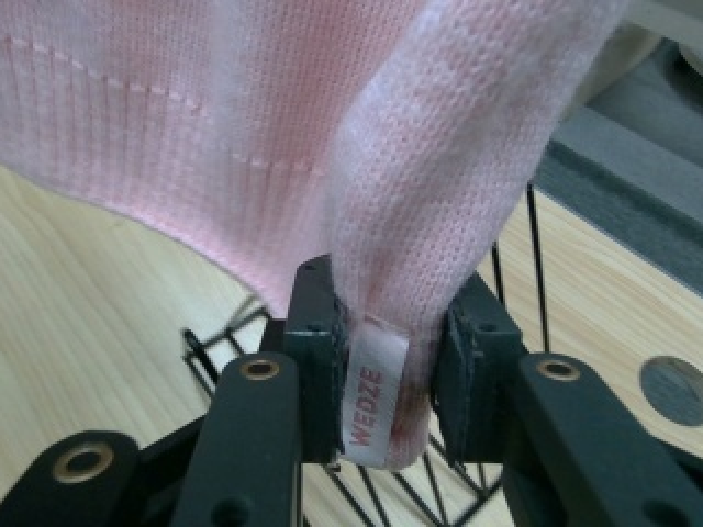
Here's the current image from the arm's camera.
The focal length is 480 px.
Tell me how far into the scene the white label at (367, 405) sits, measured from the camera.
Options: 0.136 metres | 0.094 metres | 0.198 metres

0.094 metres

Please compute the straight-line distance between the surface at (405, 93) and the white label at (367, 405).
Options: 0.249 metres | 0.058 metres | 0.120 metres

0.058 metres

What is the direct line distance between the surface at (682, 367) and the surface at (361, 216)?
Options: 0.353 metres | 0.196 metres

0.353 metres

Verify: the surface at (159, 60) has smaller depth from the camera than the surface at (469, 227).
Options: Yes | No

No

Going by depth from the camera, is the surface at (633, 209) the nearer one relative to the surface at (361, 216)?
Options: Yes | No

No

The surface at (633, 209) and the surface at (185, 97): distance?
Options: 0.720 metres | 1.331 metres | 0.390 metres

1.331 metres

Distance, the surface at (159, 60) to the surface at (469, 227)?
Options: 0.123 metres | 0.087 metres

0.087 metres

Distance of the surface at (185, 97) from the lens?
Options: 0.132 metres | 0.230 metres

0.132 metres

